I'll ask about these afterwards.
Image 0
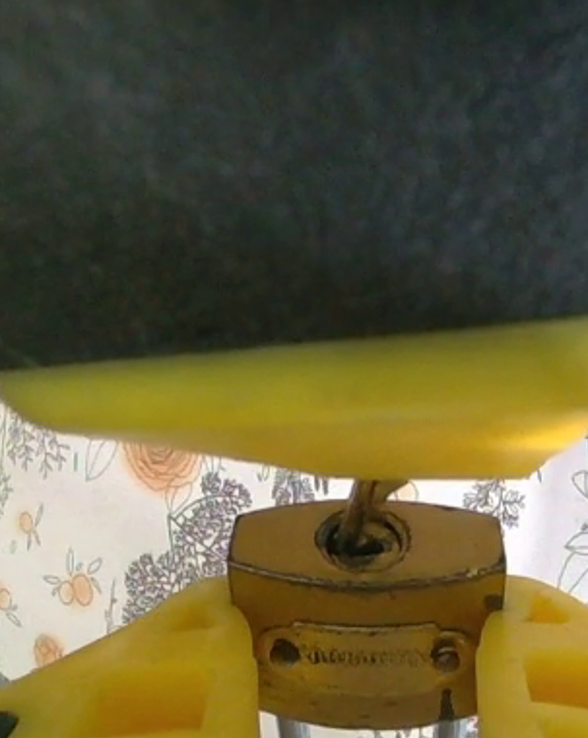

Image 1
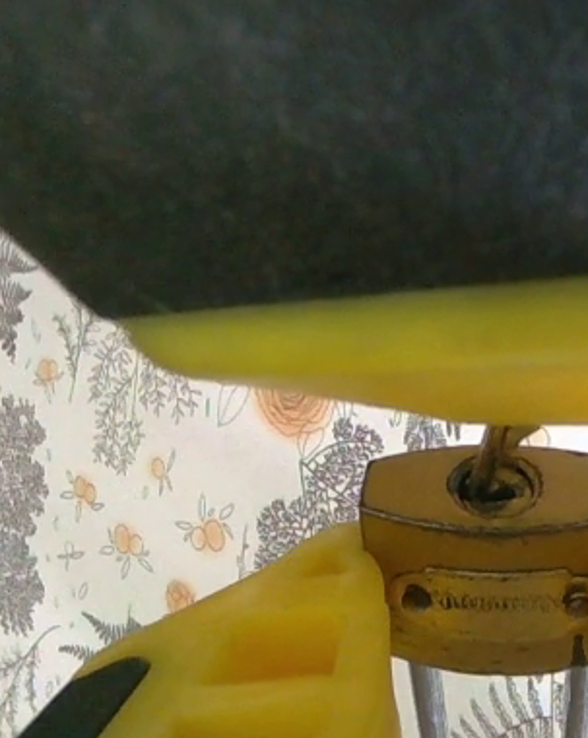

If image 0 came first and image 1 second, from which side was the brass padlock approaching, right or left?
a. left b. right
a
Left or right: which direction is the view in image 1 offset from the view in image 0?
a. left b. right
a
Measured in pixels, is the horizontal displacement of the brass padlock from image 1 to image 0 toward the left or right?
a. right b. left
b
